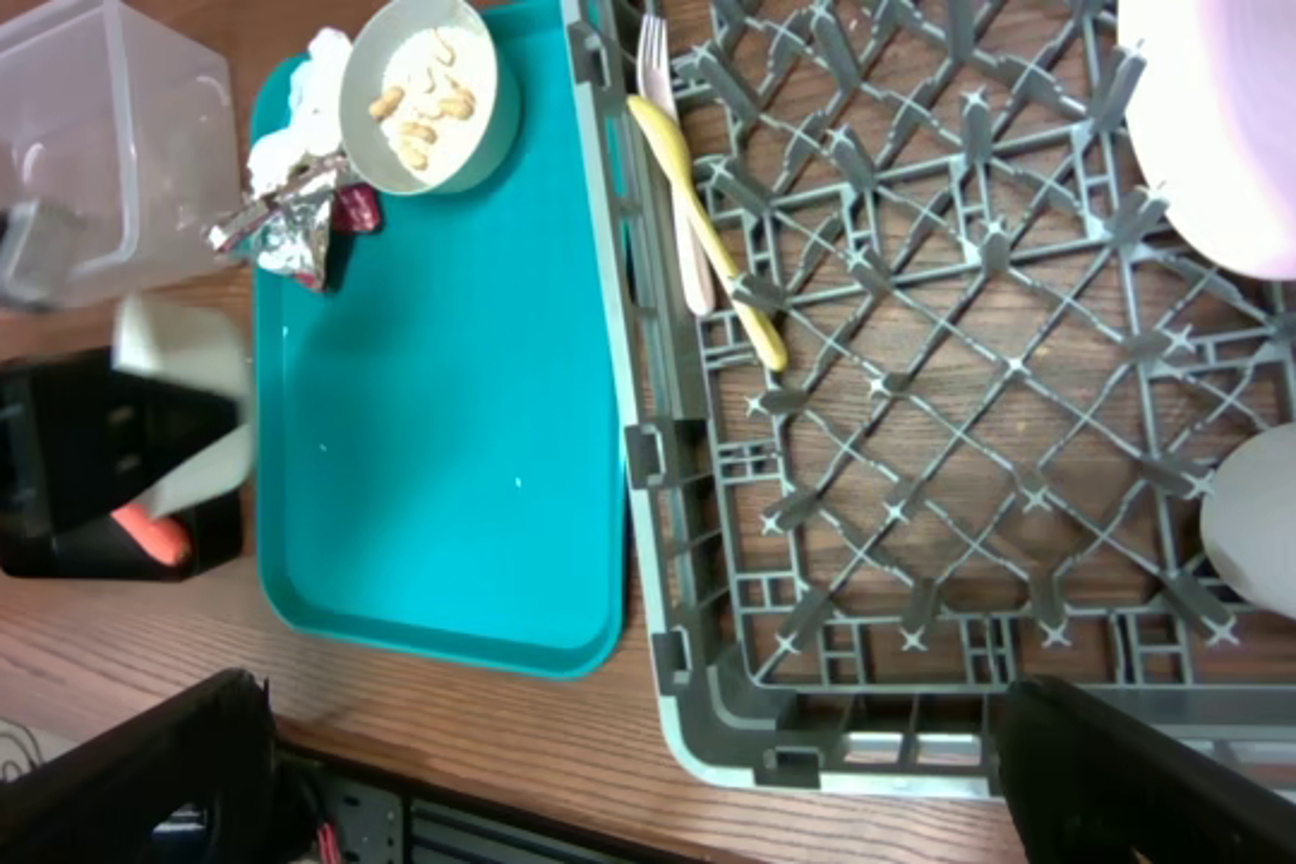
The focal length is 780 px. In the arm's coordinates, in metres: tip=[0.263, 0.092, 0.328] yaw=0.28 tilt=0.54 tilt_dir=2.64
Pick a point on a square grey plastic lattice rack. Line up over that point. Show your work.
Square grey plastic lattice rack: pixel (915, 505)
Where the gripper would land: (891, 467)
Gap right in the image ≈ 0.012 m
Gap up in the image ≈ -0.018 m
Image right, in the arm's axes = (cos(yaw), sin(yaw)) = (cos(0.28), sin(0.28)) = (0.961, 0.276)
Image up, in the arm's axes = (-sin(yaw), cos(yaw)) = (-0.276, 0.961)
Move = gap right × image right + gap up × image up = 0.012 × (0.961, 0.276) + (-0.018) × (-0.276, 0.961) = (0.017, -0.014) m
New position = tip + move = (0.263, 0.092) + (0.017, -0.014) = (0.280, 0.078) m
Distance to move = √(0.017² + (-0.014)²) = 0.022 m
Lined up before the move (within 0.02 m)? 0.022 ≥ 0.02, so no
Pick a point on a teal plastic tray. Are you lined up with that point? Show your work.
Teal plastic tray: pixel (440, 471)
Where the gripper would land: (891, 467)
Gap right in the image ≈ -0.290 m
Gap up in the image ≈ -0.018 m
Image right, in the arm's axes = (cos(yaw), sin(yaw)) = (cos(0.28), sin(0.28)) = (0.961, 0.276)
Image up, in the arm's axes = (-sin(yaw), cos(yaw)) = (-0.276, 0.961)
Move = gap right × image right + gap up × image up = -0.290 × (0.961, 0.276) + (-0.018) × (-0.276, 0.961) = (-0.274, -0.097) m
New position = tip + move = (0.263, 0.092) + (-0.274, -0.097) = (-0.011, -0.005) m
Distance to move = √((-0.274)² + (-0.097)²) = 0.291 m
Lined up (within 0.02 m)? 0.291 ≥ 0.02, so no
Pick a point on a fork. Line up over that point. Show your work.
Fork: pixel (654, 73)
Where the gripper would land: (891, 467)
Gap right in the image ≈ -0.122 m
Gap up in the image ≈ 0.206 m
Image right, in the arm's axes = (cos(yaw), sin(yaw)) = (cos(0.28), sin(0.28)) = (0.961, 0.276)
Image up, in the arm's axes = (-sin(yaw), cos(yaw)) = (-0.276, 0.961)
Move = gap right × image right + gap up × image up = -0.122 × (0.961, 0.276) + 0.206 × (-0.276, 0.961) = (-0.174, 0.164) m
New position = tip + move = (0.263, 0.092) + (-0.174, 0.164) = (0.089, 0.256) m
Distance to move = √((-0.174)² + 0.164²) = 0.239 m
Lined up before the move (within 0.02 m)? 0.239 ≥ 0.02, so no
